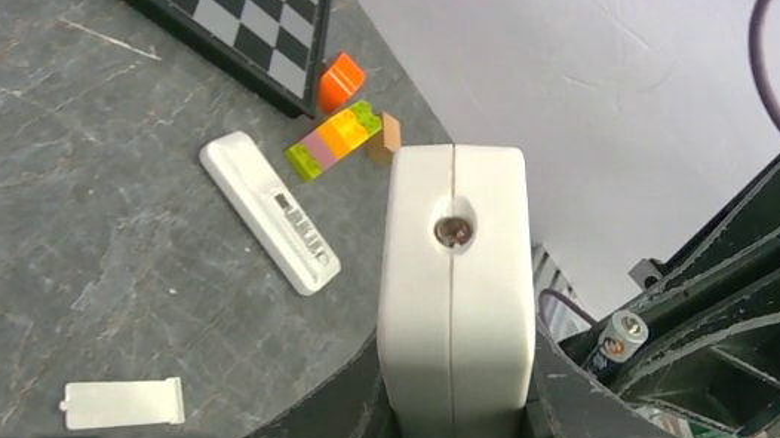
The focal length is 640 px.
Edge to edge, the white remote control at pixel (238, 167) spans 39 mm.
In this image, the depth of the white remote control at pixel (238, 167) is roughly 463 mm.
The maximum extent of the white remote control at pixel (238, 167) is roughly 130 mm.
